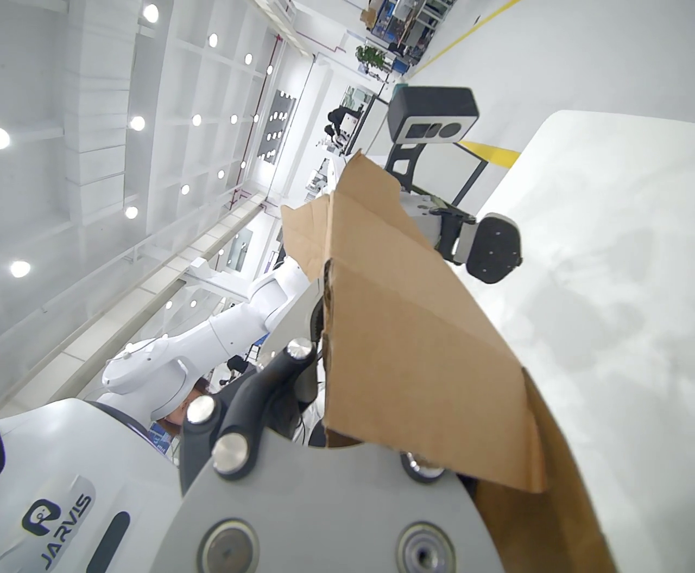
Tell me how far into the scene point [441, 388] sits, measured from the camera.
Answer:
It's roughly 2.6 inches from the lens.
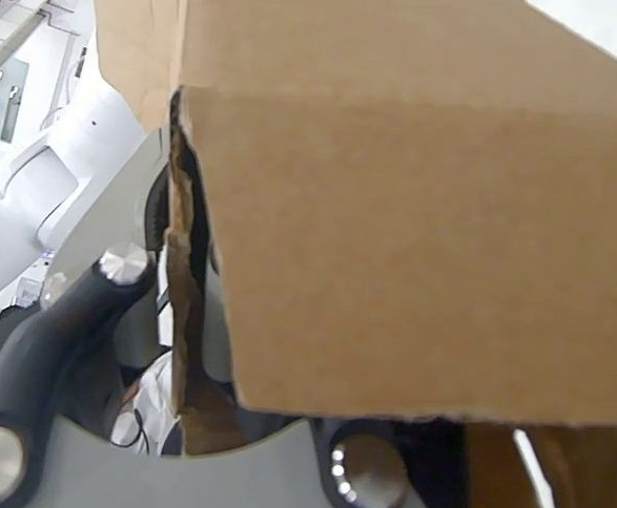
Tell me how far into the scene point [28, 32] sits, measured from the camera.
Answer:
It's roughly 195.8 inches from the lens.
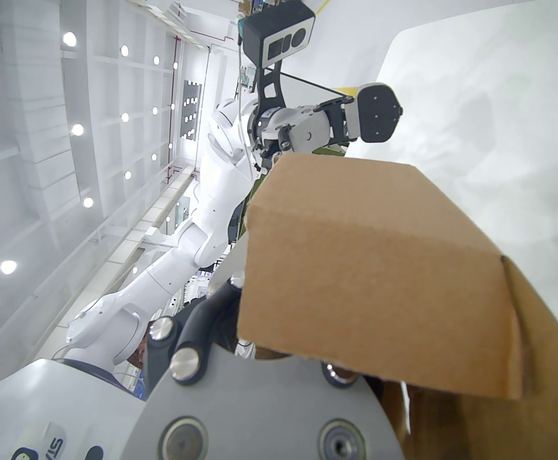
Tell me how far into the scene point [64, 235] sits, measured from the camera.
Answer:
It's roughly 142.6 inches from the lens.
